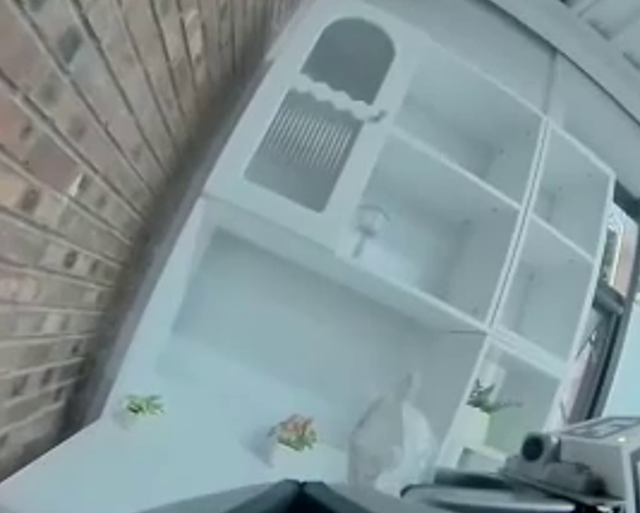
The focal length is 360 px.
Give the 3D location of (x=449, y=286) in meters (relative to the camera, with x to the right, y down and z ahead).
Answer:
(0.373, 0.080, 1.017)

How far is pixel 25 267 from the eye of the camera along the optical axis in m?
0.418

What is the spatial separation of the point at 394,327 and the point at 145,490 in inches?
29.95

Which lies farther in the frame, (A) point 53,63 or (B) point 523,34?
(B) point 523,34

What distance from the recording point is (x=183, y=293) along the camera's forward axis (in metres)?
0.886

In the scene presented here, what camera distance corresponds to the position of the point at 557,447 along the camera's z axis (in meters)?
0.200

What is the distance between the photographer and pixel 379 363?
989 mm

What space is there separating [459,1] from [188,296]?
163.5 cm

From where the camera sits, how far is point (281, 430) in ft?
2.634

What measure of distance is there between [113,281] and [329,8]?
84.5 centimetres

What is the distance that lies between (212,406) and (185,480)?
1.152 feet

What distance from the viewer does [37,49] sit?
29.6cm

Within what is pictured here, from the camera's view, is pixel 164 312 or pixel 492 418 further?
pixel 492 418

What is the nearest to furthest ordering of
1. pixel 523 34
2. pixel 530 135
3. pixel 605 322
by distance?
pixel 530 135 → pixel 523 34 → pixel 605 322

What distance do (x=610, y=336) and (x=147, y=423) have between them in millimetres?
2138

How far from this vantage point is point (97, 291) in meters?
0.685

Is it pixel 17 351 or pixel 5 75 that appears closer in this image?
pixel 5 75

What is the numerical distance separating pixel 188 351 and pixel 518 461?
0.850 metres

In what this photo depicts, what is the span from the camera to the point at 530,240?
940 mm

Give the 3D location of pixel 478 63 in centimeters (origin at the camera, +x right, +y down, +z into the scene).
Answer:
(63.7, -79.0, 136.3)

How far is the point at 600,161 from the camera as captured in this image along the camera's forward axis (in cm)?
96.3

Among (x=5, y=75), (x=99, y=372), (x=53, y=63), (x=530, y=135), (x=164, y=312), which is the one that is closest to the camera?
(x=5, y=75)

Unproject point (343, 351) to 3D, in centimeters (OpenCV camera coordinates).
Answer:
(6.9, 26.1, 97.9)
